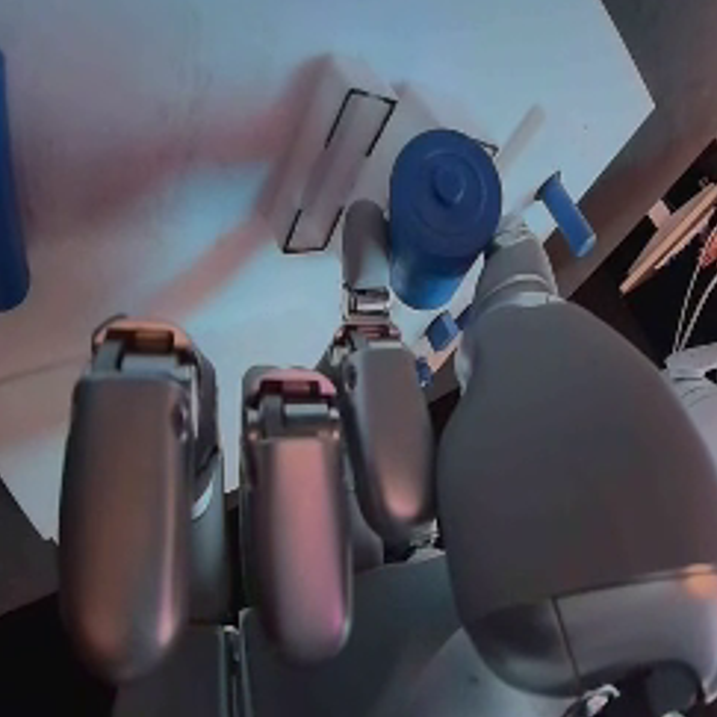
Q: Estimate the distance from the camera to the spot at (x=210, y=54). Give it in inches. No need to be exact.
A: ~3 inches
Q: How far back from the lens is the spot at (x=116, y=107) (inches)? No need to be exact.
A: ~3 inches
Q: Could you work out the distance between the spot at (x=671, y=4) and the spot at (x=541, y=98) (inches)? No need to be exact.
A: ~4 inches
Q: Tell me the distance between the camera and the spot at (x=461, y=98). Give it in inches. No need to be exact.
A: ~5 inches
